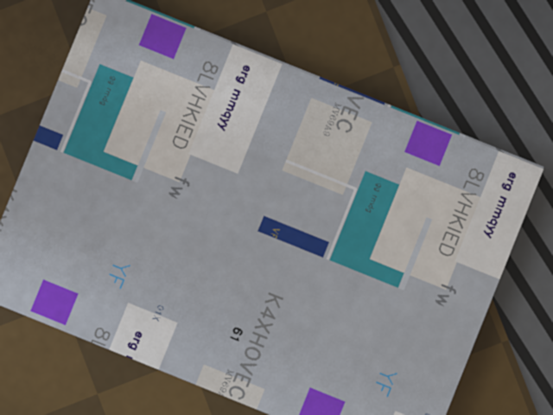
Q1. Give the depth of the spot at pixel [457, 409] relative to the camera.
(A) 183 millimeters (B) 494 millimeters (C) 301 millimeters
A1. B

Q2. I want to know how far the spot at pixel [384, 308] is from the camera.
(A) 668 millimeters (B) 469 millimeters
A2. B

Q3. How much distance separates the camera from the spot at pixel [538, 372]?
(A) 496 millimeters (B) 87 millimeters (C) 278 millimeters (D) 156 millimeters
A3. A

